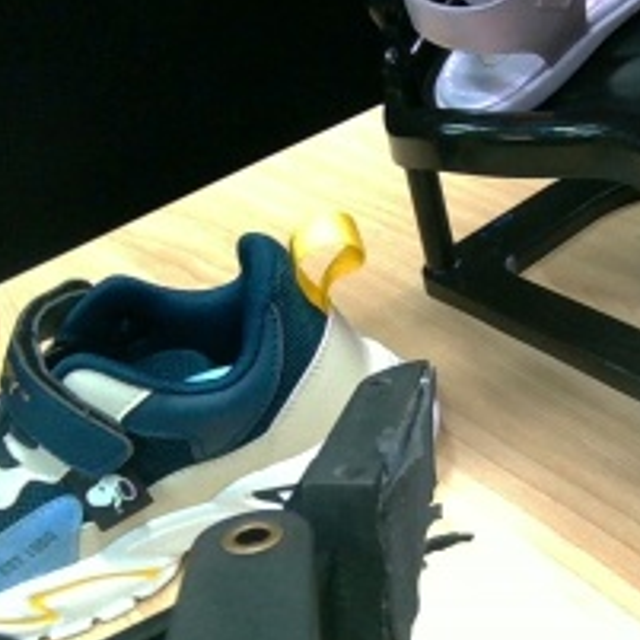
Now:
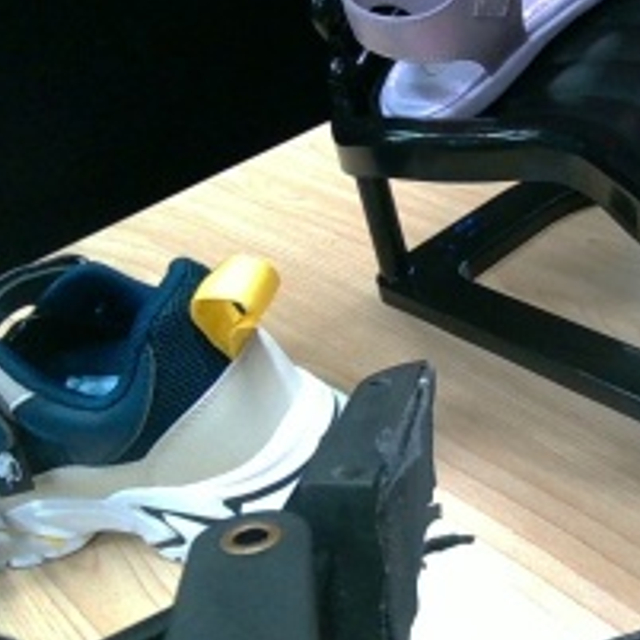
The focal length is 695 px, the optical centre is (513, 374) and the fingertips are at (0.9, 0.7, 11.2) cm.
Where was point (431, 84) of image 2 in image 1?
[488, 75]
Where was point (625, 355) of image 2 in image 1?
out of view
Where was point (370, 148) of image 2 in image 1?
[424, 140]
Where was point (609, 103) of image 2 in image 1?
out of view
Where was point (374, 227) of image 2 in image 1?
[421, 219]
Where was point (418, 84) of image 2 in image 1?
[474, 75]
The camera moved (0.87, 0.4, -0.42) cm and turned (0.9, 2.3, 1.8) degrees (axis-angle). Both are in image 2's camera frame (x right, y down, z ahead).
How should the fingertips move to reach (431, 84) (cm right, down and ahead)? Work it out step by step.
Match in image 1: (488, 75)
Lens distortion: small
With the camera's turn undone = (488, 75) rotated by (-0.9, -2.3, -1.8) degrees = (451, 88)
Parallax in x = 451 - 431 = 20 px
Pixels from centre = 451 - 513 = -62 px
Depth = (focal length * move right - pixels from centre * move ahead) / parallax = (695 * 0.87 - (-62) * (-0.42)) / 20 = (604.65 - 26.04) / 20 = 578.61 / 20 = 28.9 cm
Right of the camera = (x - centre x) * depth / focal length = (431 - 513) * 28.9 / 695 = -3.4 cm
Down from the camera = (y - centre y) * depth / focal length = (84 - 374) * 28.9 / 695 = -12.1 cm
From the fingertips = (right, down, depth) - fingertips = (-3.4, -12.1, 28.9) - (0.9, 0.7, 11.2) = (-4.3, -12.8, 17.7) cm
Would closing now pinch that exact spot? no
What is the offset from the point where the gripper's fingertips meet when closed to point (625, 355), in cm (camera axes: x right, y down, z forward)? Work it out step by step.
Match in image 1: out of view, so can't triangulate
Depth ~ 30.3 cm
Right of the camera = (x - centre x) * depth / focal length = (625 - 513) * 30.3 / 695 = 4.9 cm
Down from the camera = (y - centre y) * depth / focal length = (355 - 374) * 30.3 / 695 = -0.8 cm
From the fingertips = (right, down, depth) - fingertips = (4.9, -0.8, 30.3) - (0.9, 0.7, 11.2) = (4.0, -1.5, 19.1) cm
Would closing now pinch that exact spot? no
